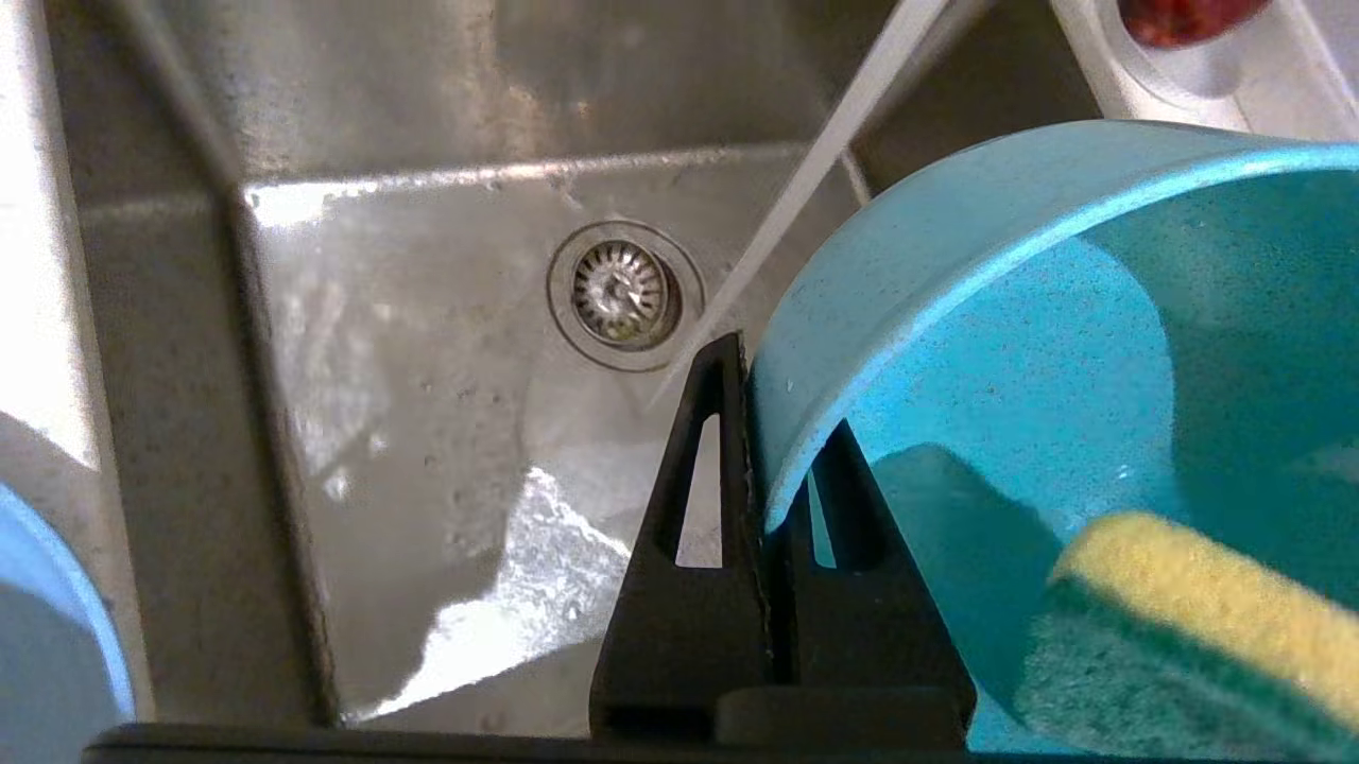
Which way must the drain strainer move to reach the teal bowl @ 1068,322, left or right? right
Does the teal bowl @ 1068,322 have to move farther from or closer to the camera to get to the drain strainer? farther
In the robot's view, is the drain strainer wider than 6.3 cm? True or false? true
